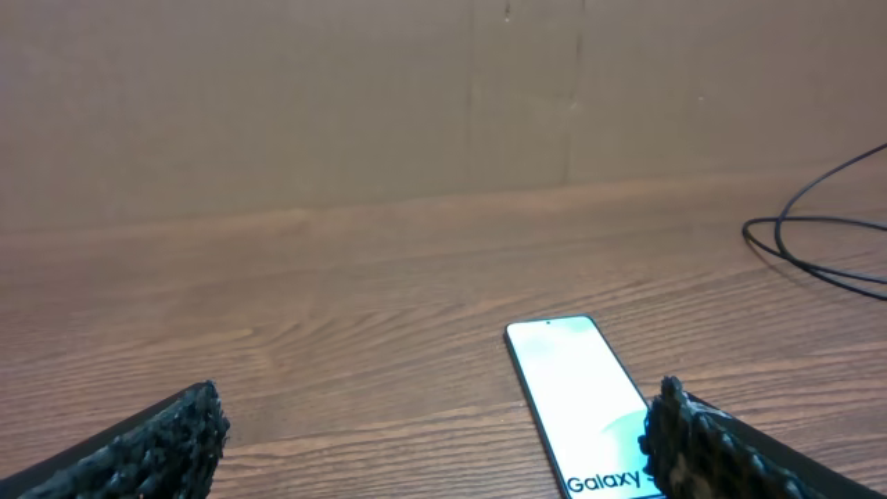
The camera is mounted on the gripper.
> Distance from the jaw tips to the phone along the approach axis? Roughly is fine. Reply in plain English.
About 0.16 metres along the axis.
> Do I correct left or right to get aligned with the phone? Reply in plain English.
Looks like right.
